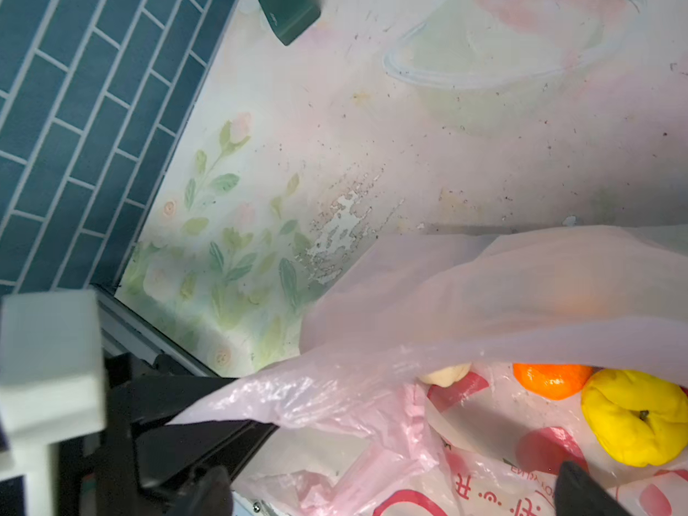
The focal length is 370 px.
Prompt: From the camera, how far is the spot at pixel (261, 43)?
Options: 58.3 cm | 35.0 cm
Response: 58.3 cm

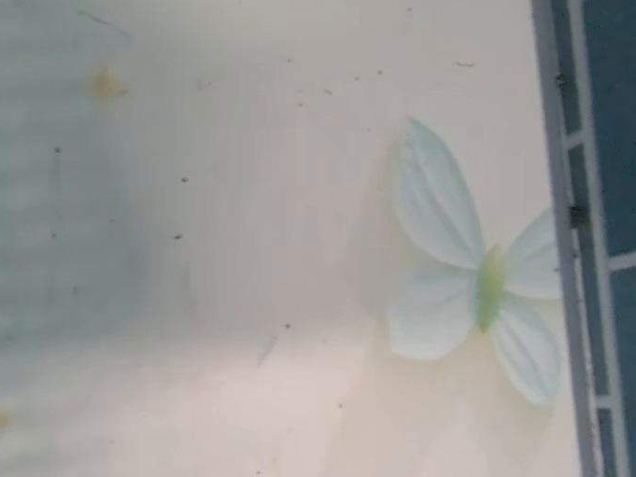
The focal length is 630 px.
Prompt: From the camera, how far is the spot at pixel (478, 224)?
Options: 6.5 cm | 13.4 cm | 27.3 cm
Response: 27.3 cm

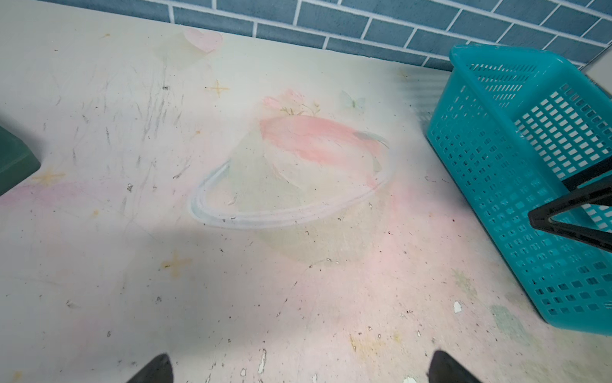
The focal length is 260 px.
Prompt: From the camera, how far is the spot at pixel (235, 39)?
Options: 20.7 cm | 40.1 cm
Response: 40.1 cm

